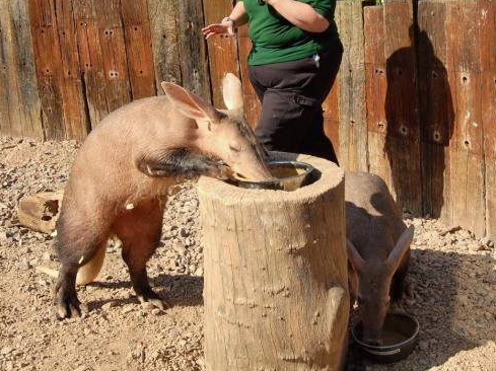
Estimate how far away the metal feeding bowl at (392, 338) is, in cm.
420.7
